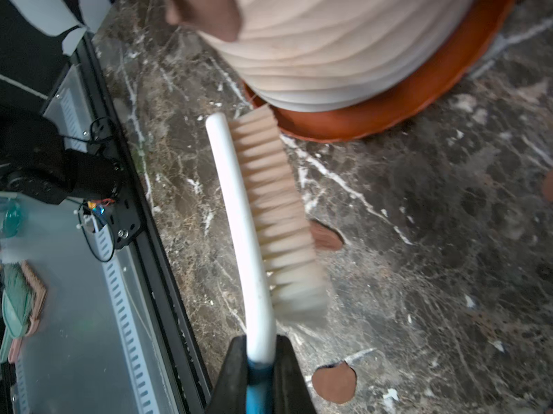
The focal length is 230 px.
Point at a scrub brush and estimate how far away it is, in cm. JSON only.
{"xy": [252, 134], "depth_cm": 10.0}
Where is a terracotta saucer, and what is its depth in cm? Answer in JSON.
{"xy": [347, 124], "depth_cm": 19.9}
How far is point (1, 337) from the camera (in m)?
0.519
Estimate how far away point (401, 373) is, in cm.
18.2
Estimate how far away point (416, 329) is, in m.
0.180
